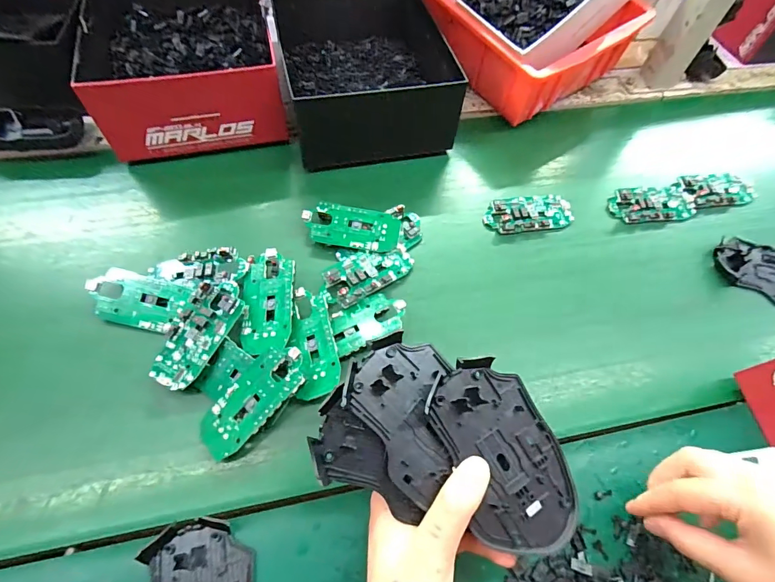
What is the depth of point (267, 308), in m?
0.357
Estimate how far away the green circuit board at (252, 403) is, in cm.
32.3
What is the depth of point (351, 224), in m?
0.407
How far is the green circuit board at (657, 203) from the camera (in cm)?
46.4
